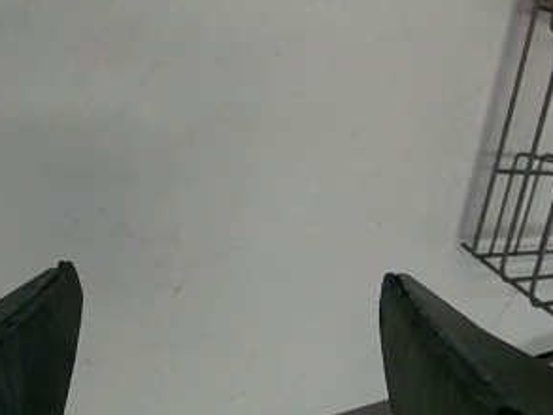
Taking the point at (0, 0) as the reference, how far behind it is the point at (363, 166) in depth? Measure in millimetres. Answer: Subtracting the depth of the point at (0, 0) from that of the point at (363, 166) gives 152 mm.
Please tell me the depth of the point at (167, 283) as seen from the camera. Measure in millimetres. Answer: From where the picture was taken, the point at (167, 283) is about 392 mm away.
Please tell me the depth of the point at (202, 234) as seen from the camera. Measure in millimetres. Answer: In this image, the depth of the point at (202, 234) is roughly 396 mm.
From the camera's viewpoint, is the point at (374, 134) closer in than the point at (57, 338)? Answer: No
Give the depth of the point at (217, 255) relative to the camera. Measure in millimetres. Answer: The picture puts the point at (217, 255) at a depth of 406 mm.
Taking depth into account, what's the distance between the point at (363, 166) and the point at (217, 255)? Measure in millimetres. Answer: The straight-line distance between the point at (363, 166) and the point at (217, 255) is 109 mm.
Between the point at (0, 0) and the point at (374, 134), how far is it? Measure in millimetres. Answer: The Euclidean distance from the point at (374, 134) to the point at (0, 0) measures 232 mm.
